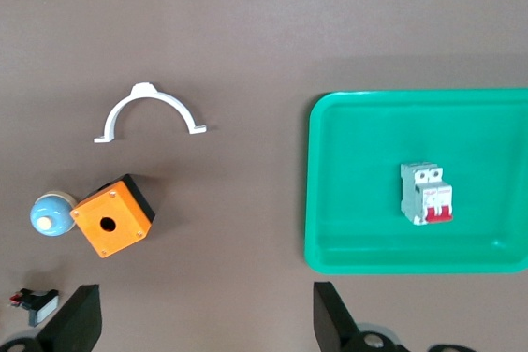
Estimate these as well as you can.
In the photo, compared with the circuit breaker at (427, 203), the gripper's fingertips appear lower.
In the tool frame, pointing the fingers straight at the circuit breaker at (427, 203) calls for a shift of 25.8 cm right and 3.0 cm down.
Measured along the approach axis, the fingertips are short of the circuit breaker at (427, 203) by 28.0 cm.
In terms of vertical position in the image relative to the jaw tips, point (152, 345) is further down.
